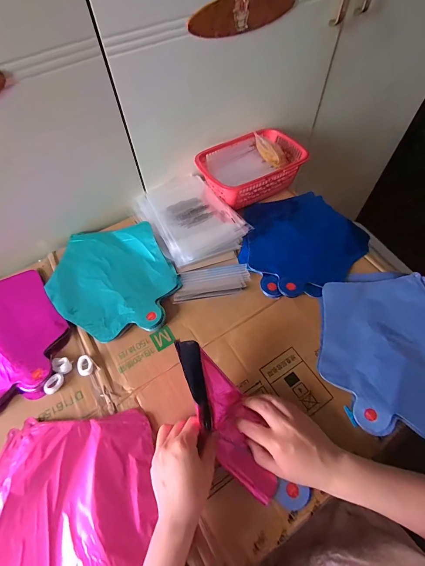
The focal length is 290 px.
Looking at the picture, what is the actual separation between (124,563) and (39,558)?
0.10 m

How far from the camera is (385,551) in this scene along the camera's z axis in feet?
1.04

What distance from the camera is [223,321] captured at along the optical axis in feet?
1.56

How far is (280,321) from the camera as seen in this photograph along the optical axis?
476mm

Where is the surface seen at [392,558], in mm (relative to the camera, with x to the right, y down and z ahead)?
(189, 289, 299)

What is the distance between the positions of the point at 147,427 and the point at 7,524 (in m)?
0.19

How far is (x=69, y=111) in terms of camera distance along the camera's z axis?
0.60 m

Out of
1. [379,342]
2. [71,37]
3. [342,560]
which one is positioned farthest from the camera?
[71,37]

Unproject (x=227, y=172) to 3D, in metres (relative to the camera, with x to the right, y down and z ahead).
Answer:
(0.037, -0.264, 0.682)

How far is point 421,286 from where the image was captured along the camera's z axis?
501mm

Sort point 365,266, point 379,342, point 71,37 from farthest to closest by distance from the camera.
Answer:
1. point 71,37
2. point 365,266
3. point 379,342

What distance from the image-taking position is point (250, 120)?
0.70 m

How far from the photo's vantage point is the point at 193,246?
1.736 ft

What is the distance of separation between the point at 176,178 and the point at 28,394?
1.664ft

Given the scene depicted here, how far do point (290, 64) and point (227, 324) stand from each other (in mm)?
572

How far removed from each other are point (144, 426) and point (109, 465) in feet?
0.20

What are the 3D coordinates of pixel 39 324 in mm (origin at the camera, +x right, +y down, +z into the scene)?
(-289, 70, 478)

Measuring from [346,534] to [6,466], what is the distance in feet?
1.64

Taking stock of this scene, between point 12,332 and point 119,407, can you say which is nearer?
point 119,407

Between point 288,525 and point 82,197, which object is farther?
point 82,197

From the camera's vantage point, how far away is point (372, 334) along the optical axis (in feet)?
1.51

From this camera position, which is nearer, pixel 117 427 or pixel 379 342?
pixel 117 427

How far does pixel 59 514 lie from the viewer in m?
0.35
